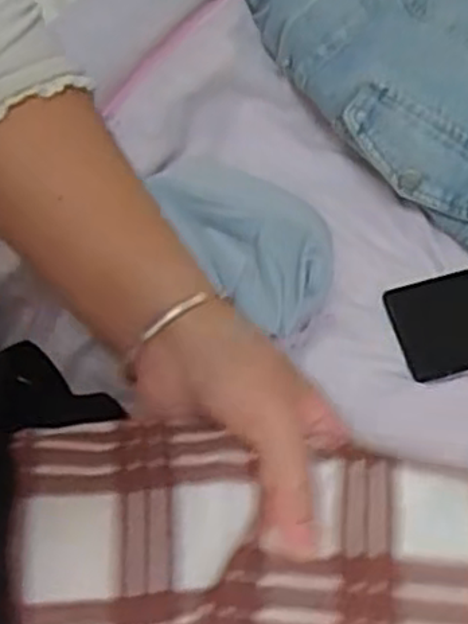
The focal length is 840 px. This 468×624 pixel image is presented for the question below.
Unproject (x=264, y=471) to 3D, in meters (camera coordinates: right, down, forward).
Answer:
(0.012, 0.063, 0.342)

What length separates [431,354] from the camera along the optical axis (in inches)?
24.75

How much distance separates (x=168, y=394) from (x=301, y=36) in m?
0.385

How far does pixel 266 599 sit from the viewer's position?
329 millimetres

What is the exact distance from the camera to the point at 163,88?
64.8 centimetres

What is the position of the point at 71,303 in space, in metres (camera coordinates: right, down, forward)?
(-0.072, -0.005, 0.377)

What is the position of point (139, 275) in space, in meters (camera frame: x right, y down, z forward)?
(-0.041, -0.017, 0.364)

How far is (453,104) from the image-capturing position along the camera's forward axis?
612mm

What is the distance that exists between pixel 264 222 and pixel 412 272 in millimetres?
137

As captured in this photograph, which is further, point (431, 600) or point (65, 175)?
point (65, 175)

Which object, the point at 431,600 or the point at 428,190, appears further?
the point at 428,190

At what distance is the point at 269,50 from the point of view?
0.687m

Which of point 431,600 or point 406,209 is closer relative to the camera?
point 431,600

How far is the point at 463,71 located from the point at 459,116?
0.042m

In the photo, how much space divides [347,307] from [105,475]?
0.351 metres

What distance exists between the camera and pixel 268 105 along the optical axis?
2.273 feet

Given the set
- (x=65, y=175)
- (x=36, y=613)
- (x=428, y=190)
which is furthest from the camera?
(x=428, y=190)

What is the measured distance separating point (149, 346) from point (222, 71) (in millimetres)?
377

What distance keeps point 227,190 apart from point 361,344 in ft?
0.503

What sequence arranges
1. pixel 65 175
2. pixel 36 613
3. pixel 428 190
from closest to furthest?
pixel 36 613 → pixel 65 175 → pixel 428 190

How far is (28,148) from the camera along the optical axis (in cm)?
35.8

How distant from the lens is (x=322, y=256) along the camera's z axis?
0.591m

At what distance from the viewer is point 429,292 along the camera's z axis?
649 mm
